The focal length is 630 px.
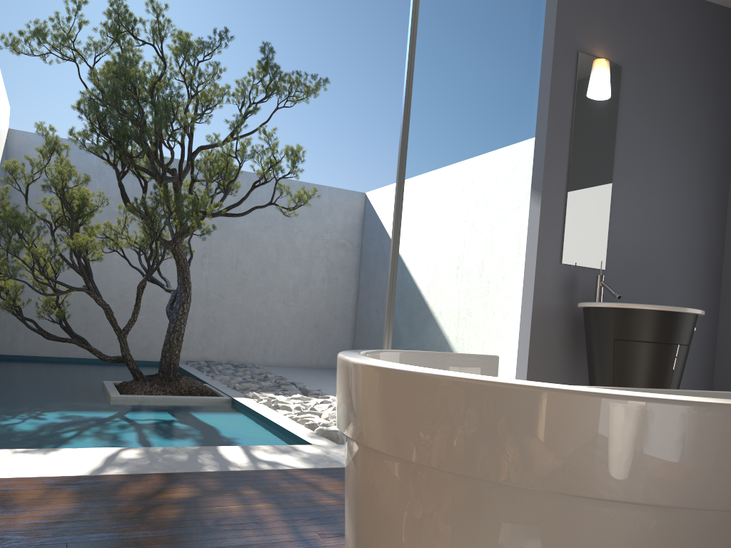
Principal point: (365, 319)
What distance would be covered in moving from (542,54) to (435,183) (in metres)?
1.10

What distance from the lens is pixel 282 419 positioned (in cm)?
465

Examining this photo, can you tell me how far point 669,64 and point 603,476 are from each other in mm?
4175

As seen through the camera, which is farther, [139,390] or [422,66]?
[139,390]

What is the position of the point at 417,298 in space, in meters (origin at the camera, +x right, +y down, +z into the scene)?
(0.29, -0.12, 3.48)

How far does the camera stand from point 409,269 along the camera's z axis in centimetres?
345

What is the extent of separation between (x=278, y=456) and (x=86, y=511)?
1.28 metres

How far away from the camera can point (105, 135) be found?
15.9 feet

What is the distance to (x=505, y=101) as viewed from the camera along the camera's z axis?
3.70 metres

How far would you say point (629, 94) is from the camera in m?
3.97

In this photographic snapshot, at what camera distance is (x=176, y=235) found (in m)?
5.17

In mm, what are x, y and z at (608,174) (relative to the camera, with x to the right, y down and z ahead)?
(1502, -899, 3902)

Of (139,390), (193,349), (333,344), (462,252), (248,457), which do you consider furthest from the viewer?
(333,344)

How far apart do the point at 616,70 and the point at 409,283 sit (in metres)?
1.93

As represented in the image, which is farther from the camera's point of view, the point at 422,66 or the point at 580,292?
the point at 580,292

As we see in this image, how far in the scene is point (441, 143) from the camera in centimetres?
352

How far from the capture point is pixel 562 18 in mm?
3712

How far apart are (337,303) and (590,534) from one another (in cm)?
889

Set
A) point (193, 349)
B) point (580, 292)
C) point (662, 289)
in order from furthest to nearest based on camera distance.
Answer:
1. point (193, 349)
2. point (662, 289)
3. point (580, 292)

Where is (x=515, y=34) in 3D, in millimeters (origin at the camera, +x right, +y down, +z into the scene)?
(879, -1676, 3709)

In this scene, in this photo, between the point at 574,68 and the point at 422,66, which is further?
the point at 574,68

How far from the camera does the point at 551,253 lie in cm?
374

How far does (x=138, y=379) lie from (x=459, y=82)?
12.4 feet
